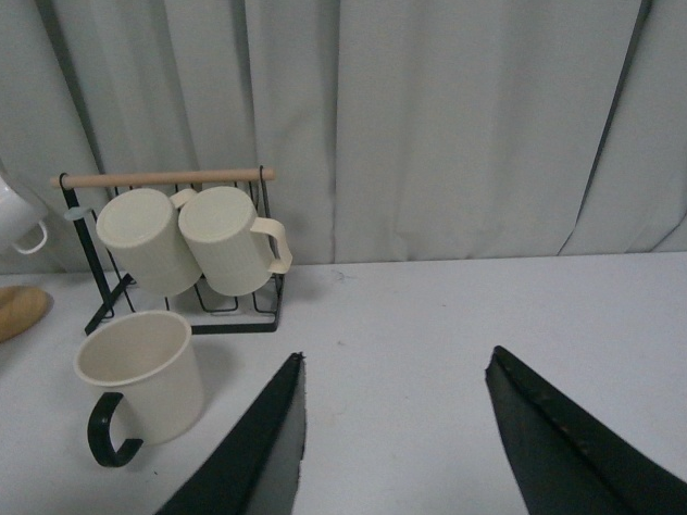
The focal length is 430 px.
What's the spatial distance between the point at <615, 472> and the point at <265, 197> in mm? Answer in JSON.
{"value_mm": 457}
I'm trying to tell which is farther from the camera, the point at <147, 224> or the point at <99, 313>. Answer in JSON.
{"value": "point at <99, 313>"}
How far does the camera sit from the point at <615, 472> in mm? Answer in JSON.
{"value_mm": 62}
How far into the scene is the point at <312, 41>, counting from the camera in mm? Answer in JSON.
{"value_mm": 449}
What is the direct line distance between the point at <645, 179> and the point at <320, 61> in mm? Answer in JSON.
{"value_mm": 441}
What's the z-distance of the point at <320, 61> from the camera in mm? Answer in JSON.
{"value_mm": 462}
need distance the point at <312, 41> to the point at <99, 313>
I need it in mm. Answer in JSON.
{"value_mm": 400}
